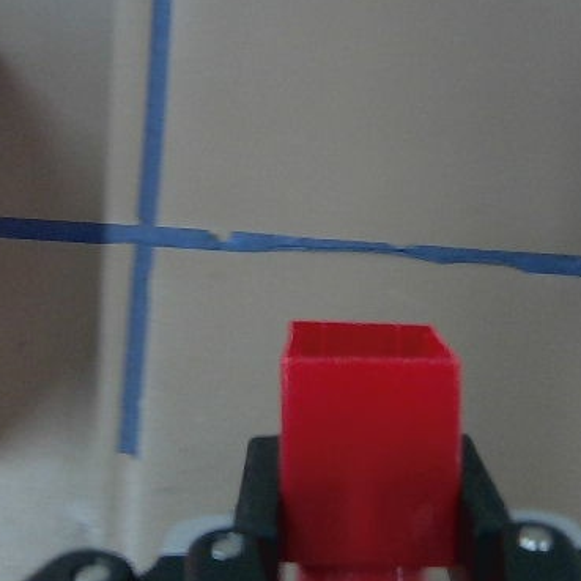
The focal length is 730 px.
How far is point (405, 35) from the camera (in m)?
0.36
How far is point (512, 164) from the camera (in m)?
0.36
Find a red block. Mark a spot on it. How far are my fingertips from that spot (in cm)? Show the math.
Where the fingertips would meet: at (359, 481), depth ≈ 16.0 cm
Red block: at (370, 391), depth ≈ 13.2 cm
Forward = object depth - fingertip depth = 13.2 - 16.0 = -2.8 cm
Right of the fingertips ≈ 0.0 cm
Down from the fingertips ≈ -2.6 cm
Total distance = sqrt(forward^2 + right^2 + down^2) = sqrt((-2.8)^2 + 0.0^2 + (-2.6)^2) = 3.8 cm
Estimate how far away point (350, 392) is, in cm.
13.2
